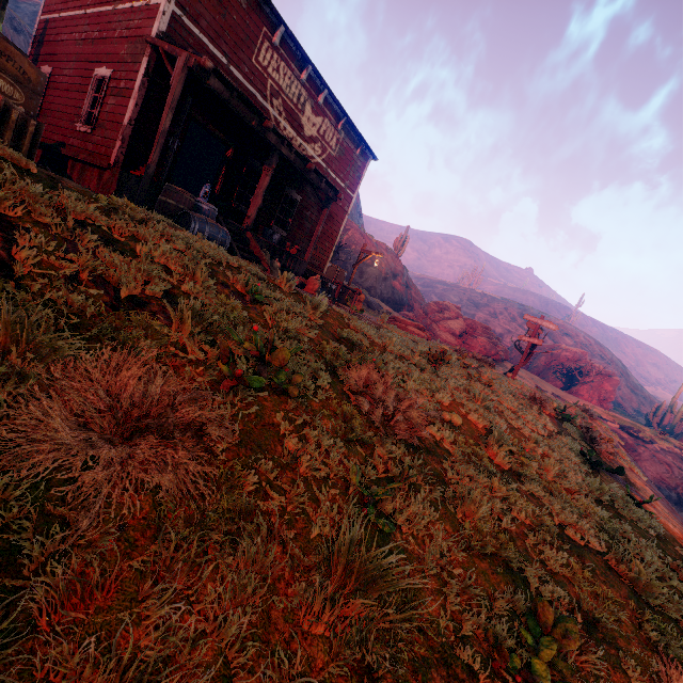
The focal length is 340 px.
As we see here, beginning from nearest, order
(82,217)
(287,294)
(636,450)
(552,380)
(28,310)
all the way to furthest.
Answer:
(28,310)
(82,217)
(287,294)
(636,450)
(552,380)

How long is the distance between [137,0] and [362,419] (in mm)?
11986

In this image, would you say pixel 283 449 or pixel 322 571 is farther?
pixel 283 449

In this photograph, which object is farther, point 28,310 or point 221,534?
point 28,310

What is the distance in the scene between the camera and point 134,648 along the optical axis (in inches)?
55.3

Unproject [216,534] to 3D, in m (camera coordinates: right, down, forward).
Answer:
(-0.70, 1.08, 1.91)

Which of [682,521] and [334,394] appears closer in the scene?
[334,394]

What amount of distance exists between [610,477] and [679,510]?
25.1 m

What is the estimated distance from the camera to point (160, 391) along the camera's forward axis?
7.45 ft

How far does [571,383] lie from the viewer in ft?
127

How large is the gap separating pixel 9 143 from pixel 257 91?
358 inches

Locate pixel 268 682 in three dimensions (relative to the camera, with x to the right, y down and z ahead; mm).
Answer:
(-323, 1506, 1509)

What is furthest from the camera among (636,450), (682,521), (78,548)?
(636,450)

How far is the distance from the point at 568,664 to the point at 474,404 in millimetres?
4689

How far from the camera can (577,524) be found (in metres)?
4.46

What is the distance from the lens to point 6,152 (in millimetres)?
3287

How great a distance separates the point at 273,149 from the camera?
9914 mm

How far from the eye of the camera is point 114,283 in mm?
3172

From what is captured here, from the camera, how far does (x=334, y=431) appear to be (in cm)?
344

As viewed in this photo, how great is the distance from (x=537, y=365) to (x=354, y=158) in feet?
119

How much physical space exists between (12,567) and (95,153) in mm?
10893

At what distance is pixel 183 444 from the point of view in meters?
2.04

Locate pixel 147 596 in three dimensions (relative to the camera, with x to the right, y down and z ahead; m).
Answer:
(-0.89, 1.17, 1.57)
